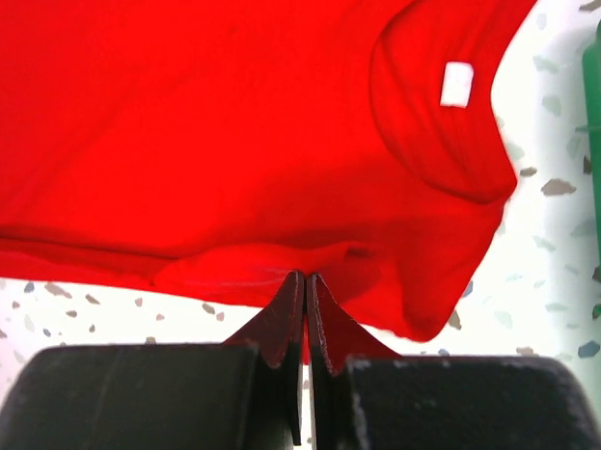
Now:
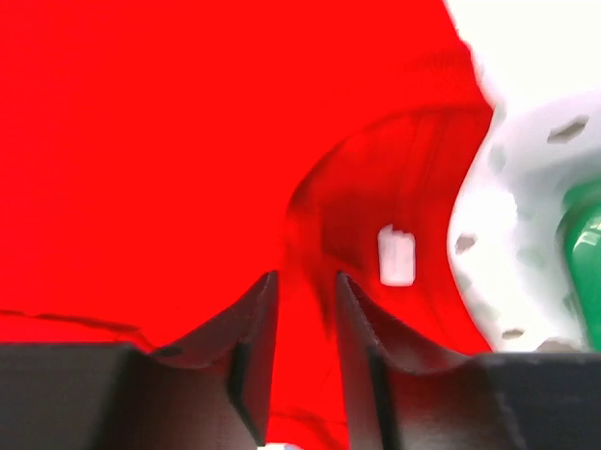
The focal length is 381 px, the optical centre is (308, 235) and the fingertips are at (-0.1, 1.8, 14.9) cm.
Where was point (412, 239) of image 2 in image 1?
[472, 69]
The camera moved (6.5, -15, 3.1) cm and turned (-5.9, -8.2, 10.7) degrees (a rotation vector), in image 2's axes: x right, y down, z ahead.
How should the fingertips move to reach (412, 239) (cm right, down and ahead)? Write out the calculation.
In image 1: (472, 69)
Lens distortion: small
Corrected for the turn = (472, 69) rotated by (5.9, 8.2, -10.7) degrees = (510, -32)
Shift in y = -32 - 239 = -271 px
Pixels from centre = -32 - 235 = -267 px
Depth = (focal length * move down - pixels from centre * move ahead) / shift = (381 * (-15) - (-267) * 3.1) / (-271) = (-5715 - (-827.7)) / (-271) = -4887.3 / (-271) = 18.0 cm
Right of the camera = (x - centre x) * depth / focal length = (412 - 308) * 18.0 / 381 = 4.9 cm
Down from the camera = (y - centre y) * depth / focal length = (239 - 235) * 18.0 / 381 = 0.2 cm
From the fingertips = (right, down, depth) - fingertips = (4.9, 0.2, 18.0) - (-0.1, 1.8, 14.9) = (5.0, -1.6, 3.1) cm
Between the fingers? no
